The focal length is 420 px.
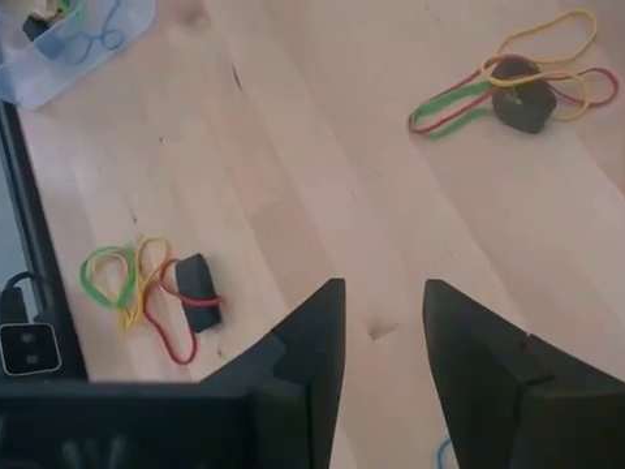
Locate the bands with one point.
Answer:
[171, 351]

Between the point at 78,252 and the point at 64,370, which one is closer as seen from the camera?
the point at 64,370

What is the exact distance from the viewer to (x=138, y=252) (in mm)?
375

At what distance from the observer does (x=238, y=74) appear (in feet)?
1.234

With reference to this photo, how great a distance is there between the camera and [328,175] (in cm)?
32.6

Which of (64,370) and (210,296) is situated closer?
(210,296)

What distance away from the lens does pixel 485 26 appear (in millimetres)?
305

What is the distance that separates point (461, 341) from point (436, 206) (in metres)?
0.226

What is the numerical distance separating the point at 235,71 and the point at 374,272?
0.221 metres

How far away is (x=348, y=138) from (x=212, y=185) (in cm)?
12.2

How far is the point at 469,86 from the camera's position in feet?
0.984

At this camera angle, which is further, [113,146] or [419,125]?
[113,146]

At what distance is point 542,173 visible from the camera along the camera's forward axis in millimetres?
271

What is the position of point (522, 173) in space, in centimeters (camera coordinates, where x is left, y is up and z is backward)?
(-14.3, 4.1, -27.6)

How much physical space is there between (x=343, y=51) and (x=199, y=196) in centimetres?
17.0

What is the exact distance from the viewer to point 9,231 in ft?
1.635

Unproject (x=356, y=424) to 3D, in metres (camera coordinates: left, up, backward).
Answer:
(-0.030, -0.127, -0.283)

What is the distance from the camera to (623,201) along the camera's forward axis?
0.251 m
